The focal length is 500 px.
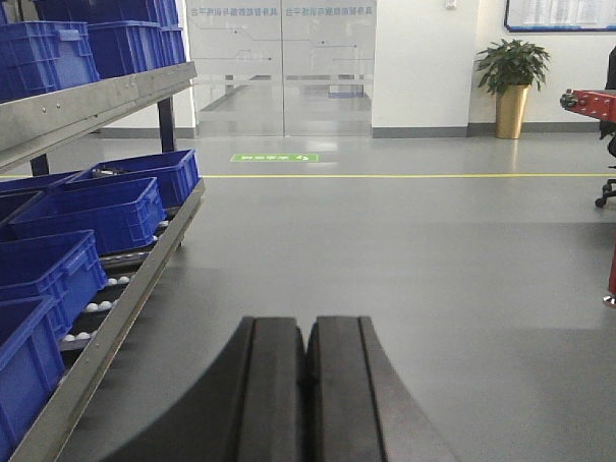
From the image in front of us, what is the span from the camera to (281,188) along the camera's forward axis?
11.163ft

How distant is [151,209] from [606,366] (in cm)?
157.2

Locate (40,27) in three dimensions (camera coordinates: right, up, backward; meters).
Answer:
(-0.554, 0.420, -1.002)

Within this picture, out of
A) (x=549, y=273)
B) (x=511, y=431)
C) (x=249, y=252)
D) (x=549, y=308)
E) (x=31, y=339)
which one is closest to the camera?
(x=31, y=339)

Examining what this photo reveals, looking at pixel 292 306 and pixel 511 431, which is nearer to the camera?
pixel 511 431

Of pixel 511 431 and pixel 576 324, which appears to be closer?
pixel 511 431

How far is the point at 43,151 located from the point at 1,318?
13.01 inches

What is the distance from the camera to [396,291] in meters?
2.07

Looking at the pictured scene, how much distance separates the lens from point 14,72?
3.273ft

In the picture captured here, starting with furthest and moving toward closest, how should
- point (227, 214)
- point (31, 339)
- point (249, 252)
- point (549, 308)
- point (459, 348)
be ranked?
point (227, 214) > point (249, 252) > point (549, 308) > point (459, 348) > point (31, 339)

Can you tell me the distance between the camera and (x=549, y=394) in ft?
4.95

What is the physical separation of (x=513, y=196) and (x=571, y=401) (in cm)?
190.8

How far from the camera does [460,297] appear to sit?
6.635ft

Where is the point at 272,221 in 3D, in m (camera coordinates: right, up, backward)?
(-0.201, 0.055, -2.839)

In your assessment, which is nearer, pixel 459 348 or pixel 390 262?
pixel 459 348

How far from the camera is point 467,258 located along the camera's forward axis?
2.35m

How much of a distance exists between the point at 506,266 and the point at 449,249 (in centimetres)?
27.6

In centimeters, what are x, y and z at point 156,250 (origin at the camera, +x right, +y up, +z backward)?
(-47.4, -6.2, -155.7)

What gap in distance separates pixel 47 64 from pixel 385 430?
117.3 centimetres

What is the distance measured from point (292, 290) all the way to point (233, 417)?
6.609ft

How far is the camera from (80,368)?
1.03m

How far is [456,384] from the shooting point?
155.5cm

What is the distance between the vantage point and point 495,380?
1.57 meters
